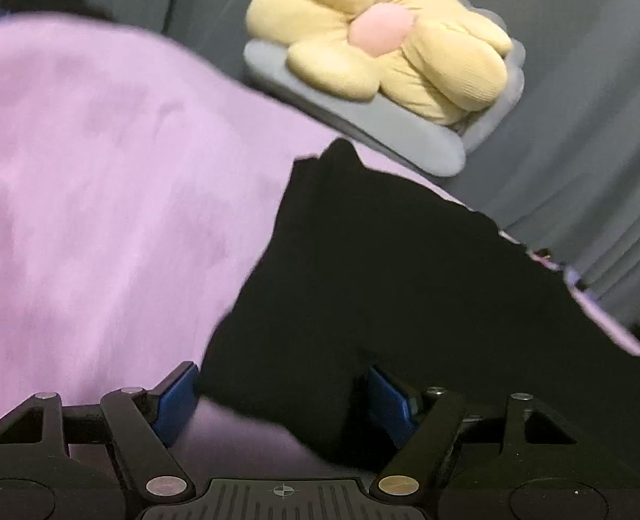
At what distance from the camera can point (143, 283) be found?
16.8cm

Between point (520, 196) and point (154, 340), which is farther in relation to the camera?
point (520, 196)

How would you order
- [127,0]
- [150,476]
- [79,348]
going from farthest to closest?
[127,0] > [79,348] > [150,476]

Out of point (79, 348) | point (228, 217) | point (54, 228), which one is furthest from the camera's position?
point (228, 217)

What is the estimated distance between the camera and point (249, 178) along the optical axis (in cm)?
24.5

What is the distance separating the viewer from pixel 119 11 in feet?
2.865

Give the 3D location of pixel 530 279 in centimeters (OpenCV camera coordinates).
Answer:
(17.7, 1.4, 29.6)

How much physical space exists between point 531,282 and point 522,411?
24.5cm

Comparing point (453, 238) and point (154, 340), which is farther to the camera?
point (453, 238)

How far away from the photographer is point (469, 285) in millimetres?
253

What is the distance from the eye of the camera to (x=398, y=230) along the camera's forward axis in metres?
0.257

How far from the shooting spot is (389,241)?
24.6 centimetres

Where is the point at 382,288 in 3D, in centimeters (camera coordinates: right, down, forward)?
(3.4, 1.5, 21.5)

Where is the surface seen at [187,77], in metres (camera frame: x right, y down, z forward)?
(-0.119, -0.171, 0.323)

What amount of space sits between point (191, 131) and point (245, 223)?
85 millimetres

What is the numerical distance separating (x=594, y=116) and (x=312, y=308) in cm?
103.5

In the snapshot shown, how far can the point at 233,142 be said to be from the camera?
0.258m

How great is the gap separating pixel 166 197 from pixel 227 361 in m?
0.104

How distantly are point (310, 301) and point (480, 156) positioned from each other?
3.010ft

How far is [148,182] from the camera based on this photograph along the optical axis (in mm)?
207

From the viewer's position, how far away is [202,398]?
0.468ft

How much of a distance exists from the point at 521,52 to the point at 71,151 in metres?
0.820

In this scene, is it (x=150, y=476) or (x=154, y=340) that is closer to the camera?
(x=150, y=476)
